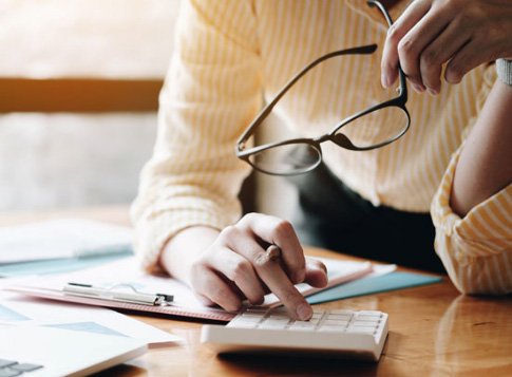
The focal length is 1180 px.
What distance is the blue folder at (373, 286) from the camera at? approx. 913mm
